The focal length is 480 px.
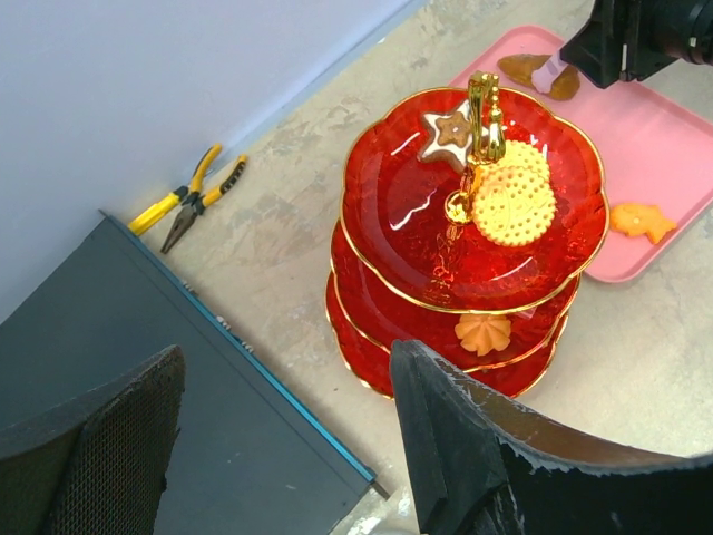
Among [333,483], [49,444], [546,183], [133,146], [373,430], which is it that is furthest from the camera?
[133,146]

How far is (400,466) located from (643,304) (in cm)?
29.1

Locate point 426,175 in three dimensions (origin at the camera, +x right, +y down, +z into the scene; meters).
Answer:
(0.045, -0.060, 0.317)

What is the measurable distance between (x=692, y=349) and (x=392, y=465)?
1.009 feet

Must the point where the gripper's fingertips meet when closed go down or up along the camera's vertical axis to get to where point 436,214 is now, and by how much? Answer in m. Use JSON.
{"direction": "up", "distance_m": 0.060}

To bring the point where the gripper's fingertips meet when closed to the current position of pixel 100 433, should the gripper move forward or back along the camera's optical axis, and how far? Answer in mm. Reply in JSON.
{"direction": "back", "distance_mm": 63}

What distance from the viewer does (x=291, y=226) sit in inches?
22.97

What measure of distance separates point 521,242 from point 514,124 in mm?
82

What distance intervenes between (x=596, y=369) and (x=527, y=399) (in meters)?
0.07

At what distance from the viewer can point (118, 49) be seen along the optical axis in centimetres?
47.4

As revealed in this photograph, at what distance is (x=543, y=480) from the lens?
0.06m

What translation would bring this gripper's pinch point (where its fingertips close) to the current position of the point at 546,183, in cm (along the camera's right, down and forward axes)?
(13.2, -7.7, 14.8)

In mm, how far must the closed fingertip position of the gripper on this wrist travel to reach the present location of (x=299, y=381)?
384

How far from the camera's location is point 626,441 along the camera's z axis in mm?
457

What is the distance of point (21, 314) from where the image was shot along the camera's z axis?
54.5 centimetres

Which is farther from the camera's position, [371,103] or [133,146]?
[371,103]

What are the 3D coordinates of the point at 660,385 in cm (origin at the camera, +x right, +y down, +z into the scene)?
(28.6, 11.1, 47.0)

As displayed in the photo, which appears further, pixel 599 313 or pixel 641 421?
pixel 599 313

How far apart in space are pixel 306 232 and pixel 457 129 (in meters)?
0.33

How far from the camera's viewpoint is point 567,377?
1.586 feet

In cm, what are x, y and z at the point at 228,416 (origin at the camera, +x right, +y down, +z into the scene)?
(-12.9, 14.9, 47.0)

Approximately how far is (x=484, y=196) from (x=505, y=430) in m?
0.23

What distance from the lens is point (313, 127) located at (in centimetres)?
62.9

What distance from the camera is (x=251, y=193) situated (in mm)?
608

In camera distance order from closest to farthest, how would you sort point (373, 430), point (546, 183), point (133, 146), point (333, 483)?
point (546, 183) → point (333, 483) → point (373, 430) → point (133, 146)

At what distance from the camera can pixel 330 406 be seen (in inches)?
19.80
